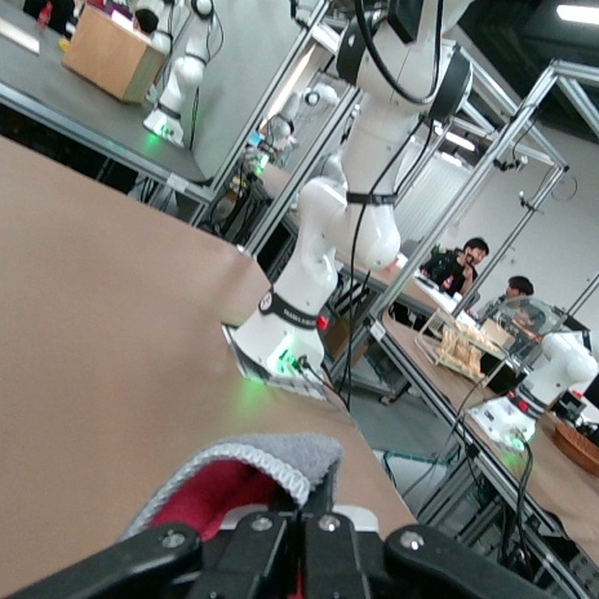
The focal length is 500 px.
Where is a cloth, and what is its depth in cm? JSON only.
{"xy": [240, 470], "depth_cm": 16.2}
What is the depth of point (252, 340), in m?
1.061
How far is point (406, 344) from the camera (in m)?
2.037
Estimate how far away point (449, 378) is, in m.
1.968
